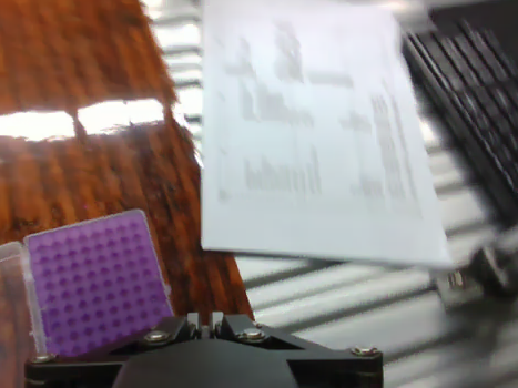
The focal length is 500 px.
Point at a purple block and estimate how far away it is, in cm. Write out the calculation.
Pixel: (98, 282)
Edge pixels: (38, 299), (159, 267)
Size in the image = sqrt((159 - 38)^2 + (299 - 267)^2) = 125 px
Physical size ≈ 8.0 cm
Depth = focal length * physical size / size in the image = 500 * 8.0 / 125 = 32.0 cm
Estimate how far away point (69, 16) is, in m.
0.496
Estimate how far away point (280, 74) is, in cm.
50.0
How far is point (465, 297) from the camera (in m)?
0.416
